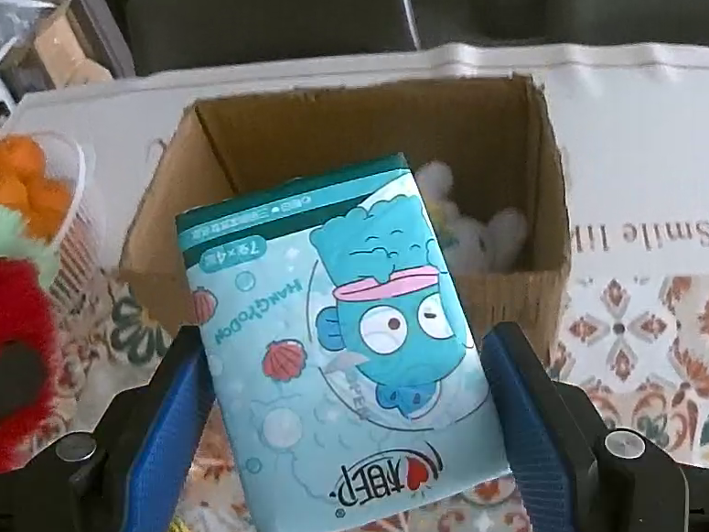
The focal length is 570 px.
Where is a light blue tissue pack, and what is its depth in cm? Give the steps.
Position in the image: (340, 345)
Edge pixels: (215, 385), (463, 314)
Span in pixels = sqrt((463 - 215)^2 + (385 - 314)^2) = 258 px
Physical span ≈ 4.8 cm
Depth = focal length * physical span / span in pixels = 570 * 4.8 / 258 = 10.6 cm
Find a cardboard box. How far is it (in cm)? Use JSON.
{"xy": [229, 147], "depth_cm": 40.2}
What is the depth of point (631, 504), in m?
0.061
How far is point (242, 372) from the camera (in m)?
0.099
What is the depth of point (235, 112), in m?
0.377
